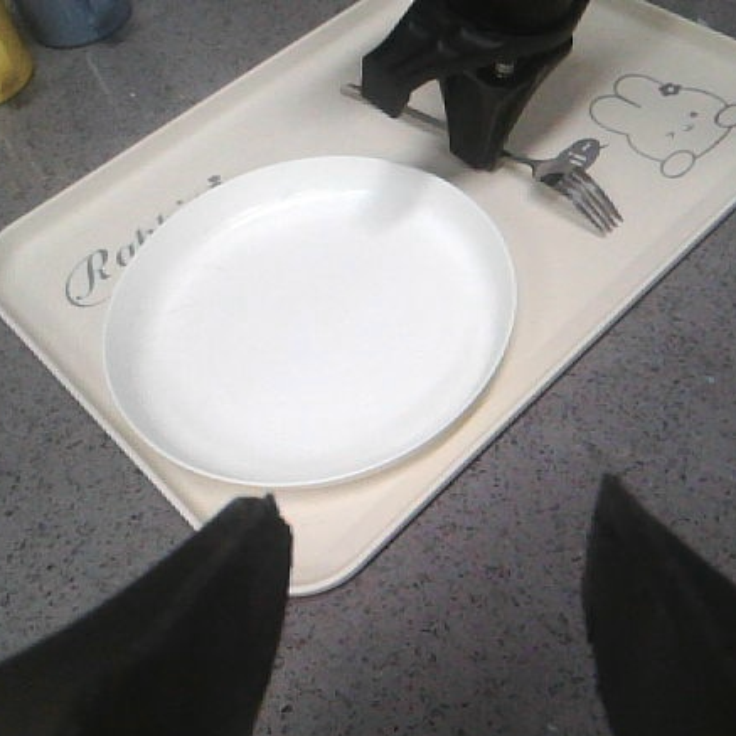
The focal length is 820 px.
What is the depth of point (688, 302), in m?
0.371
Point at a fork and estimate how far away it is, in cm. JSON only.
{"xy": [561, 172], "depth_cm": 40.2}
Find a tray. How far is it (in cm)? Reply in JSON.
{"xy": [647, 74], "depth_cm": 46.0}
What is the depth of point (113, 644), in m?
0.078
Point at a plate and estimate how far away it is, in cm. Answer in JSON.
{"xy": [310, 320], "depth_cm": 38.0}
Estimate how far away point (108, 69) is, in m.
0.517
